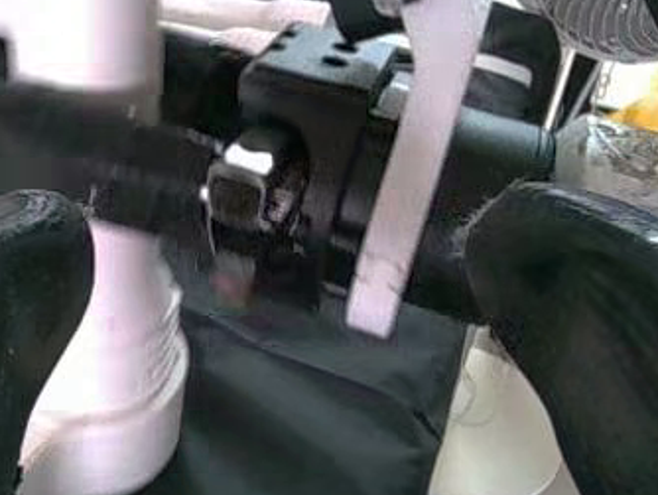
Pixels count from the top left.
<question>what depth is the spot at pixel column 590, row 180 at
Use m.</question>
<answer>0.166 metres.</answer>
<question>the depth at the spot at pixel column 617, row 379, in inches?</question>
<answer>3.1 inches.</answer>
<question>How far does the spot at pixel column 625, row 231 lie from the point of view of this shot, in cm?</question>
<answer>8.2 centimetres.</answer>
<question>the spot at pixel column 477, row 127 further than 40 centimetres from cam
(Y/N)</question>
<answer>N.</answer>
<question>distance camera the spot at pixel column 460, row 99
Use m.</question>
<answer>0.153 metres.</answer>
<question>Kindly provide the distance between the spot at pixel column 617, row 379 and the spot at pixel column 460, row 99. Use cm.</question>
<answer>8.5 centimetres.</answer>
